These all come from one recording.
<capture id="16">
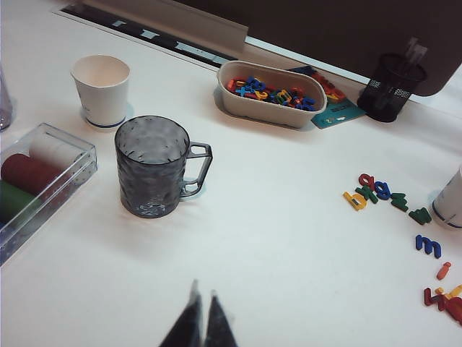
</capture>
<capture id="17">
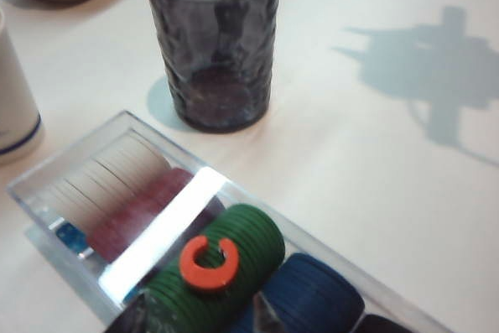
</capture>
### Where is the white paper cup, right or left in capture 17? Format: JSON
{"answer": "left"}

